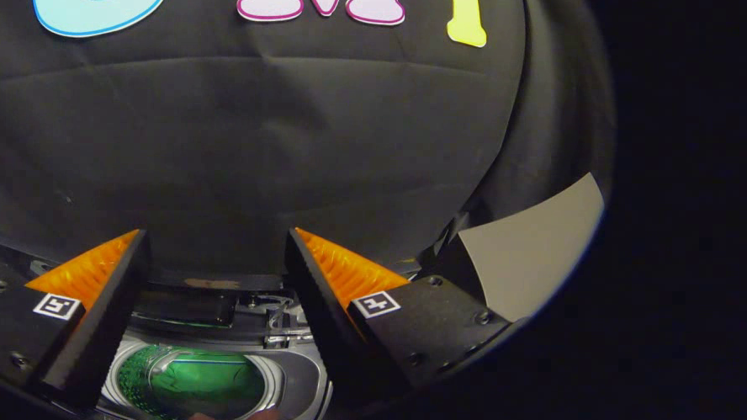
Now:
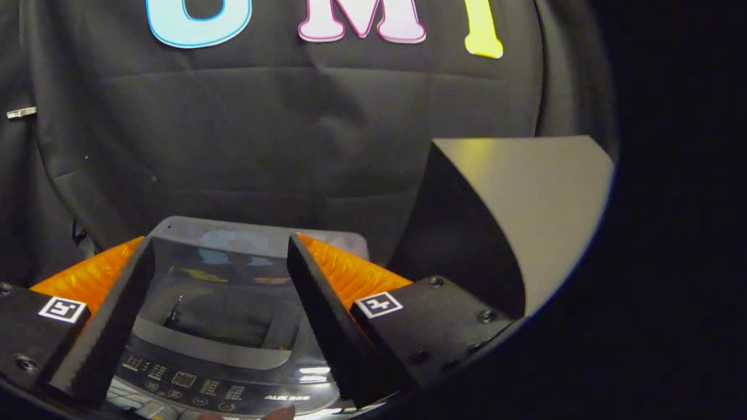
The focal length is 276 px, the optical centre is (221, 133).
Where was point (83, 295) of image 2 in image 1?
on the gripper
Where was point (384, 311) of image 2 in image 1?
on the gripper
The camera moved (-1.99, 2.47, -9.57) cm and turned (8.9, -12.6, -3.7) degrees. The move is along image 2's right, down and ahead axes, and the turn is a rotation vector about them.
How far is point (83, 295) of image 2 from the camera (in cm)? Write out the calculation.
Same point in image 1: it moves with the camera, so can't triangulate
Depth by eye ≈ 8.0 cm
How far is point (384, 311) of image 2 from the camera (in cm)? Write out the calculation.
Same point in image 1: it moves with the camera, so can't triangulate
Depth by eye ≈ 5.8 cm
